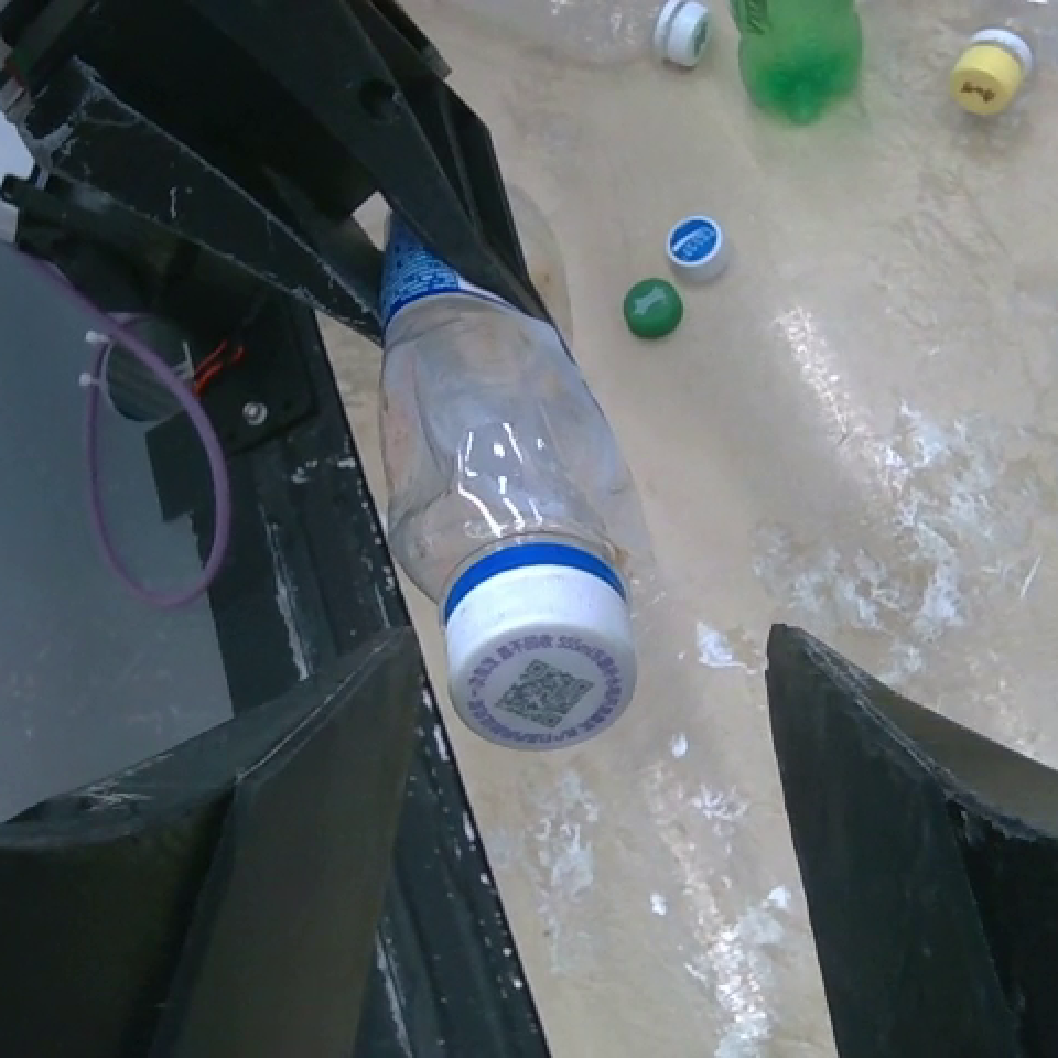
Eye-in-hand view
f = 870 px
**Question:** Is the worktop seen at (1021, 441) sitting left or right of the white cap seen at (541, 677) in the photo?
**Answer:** right

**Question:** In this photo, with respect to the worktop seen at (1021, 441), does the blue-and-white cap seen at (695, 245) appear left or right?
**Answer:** left

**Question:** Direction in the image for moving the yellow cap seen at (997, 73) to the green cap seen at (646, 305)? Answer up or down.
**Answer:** down

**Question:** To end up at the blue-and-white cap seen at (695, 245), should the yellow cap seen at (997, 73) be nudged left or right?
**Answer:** left

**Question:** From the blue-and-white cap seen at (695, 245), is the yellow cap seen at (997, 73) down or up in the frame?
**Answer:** up

